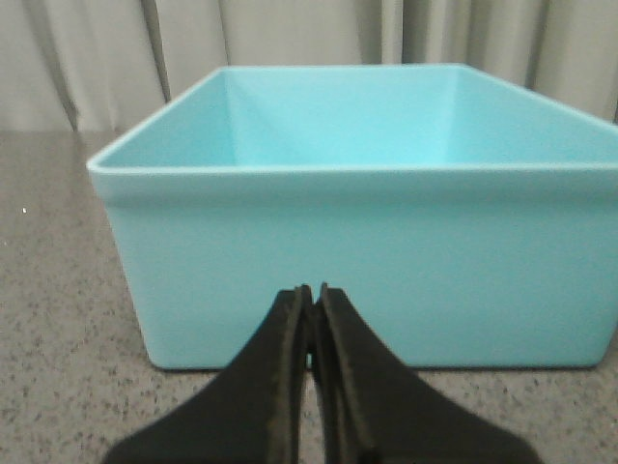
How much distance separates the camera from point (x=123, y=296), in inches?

around 11.3 inches

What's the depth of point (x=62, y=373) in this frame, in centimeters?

around 22.7 centimeters

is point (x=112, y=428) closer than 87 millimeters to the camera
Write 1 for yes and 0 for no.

0

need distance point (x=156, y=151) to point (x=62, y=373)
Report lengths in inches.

around 4.8 inches

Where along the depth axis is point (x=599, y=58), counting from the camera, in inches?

around 25.5 inches

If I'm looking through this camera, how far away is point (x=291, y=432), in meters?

around 0.071 meters

